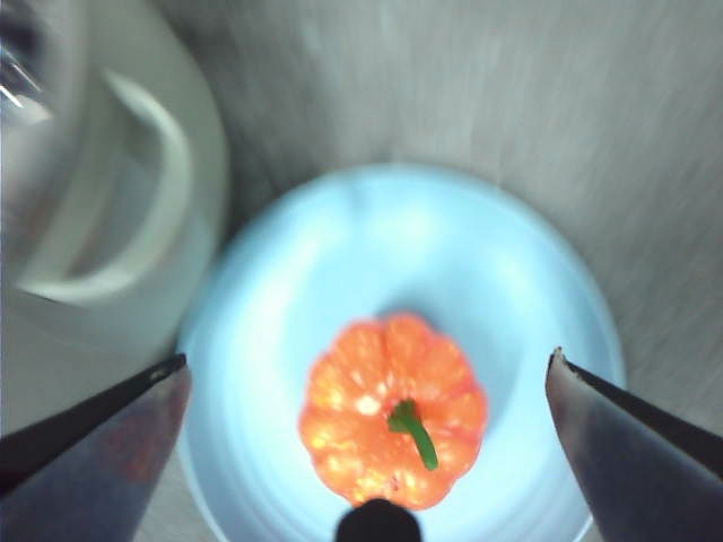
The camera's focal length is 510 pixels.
How long would a straight line from the pumpkin located at (x=391, y=413) to point (x=281, y=45) be, in inches?
8.8 in
How far away from the viewer does the plate located at (x=395, y=248) sit, in inches?
10.4 in
Let me know the depth of the pumpkin located at (x=391, y=413). In inches, please.
7.7 in
does point (x=496, y=507) sit further than 4 in away from the lens
Write 1 for yes and 0 for no.
1
Who is nearer to the camera, point (x=534, y=50) or point (x=134, y=479)?
point (x=134, y=479)
From the camera's point of view, is point (x=660, y=34) more than 5 in away? Write 1 for yes and 0 for no.
1
Which sits in front relative to the camera, point (x=125, y=517) or point (x=281, y=45)?
point (x=125, y=517)
What's the depth to point (x=282, y=213), in inches?
10.0 in
